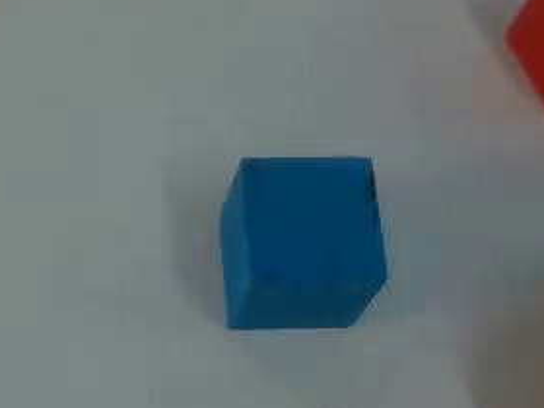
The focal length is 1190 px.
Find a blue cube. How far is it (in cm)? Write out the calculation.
Pixel: (304, 238)
Edge pixels: (304, 158), (304, 329)
Apparent span = 329 - 158 = 171 px
True span: about 6.5 cm
Depth = focal length * true span / apparent span = 1190 * 6.5 / 171 = 45.2 cm
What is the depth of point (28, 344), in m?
0.449
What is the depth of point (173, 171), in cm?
48.2
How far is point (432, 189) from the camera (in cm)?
48.8
